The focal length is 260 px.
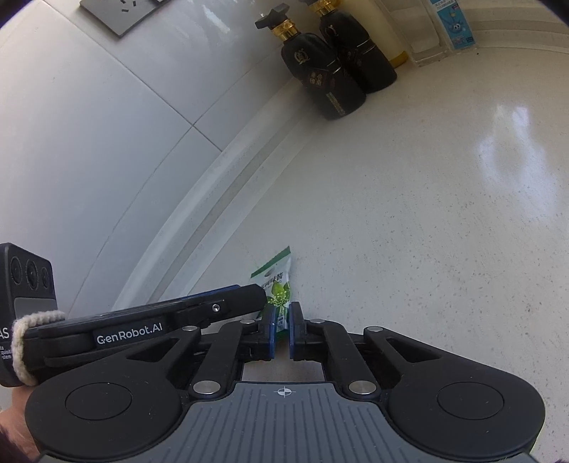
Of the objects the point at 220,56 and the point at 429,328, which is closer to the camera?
the point at 429,328

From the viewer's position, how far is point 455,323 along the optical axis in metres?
0.106

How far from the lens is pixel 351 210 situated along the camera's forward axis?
19.7cm

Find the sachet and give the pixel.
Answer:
[275, 281]

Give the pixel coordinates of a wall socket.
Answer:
(117, 14)

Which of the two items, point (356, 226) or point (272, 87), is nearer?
point (356, 226)

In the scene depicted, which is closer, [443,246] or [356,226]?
[443,246]

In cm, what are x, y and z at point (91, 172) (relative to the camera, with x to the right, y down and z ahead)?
(-21.2, -7.8, 22.2)

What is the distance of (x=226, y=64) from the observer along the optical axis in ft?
0.835

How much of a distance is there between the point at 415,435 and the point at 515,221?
0.130m

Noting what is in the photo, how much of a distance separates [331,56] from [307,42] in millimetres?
31

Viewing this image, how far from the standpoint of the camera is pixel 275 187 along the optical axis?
299 mm

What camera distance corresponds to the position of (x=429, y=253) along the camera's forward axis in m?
0.136

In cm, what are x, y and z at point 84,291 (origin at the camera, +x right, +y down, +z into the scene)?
(-25.0, 5.7, 25.4)

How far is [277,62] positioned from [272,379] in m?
0.344

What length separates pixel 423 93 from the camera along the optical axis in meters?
0.214

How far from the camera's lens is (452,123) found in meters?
0.171

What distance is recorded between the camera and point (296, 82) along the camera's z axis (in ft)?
0.972

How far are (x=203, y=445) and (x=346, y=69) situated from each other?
1.156 ft
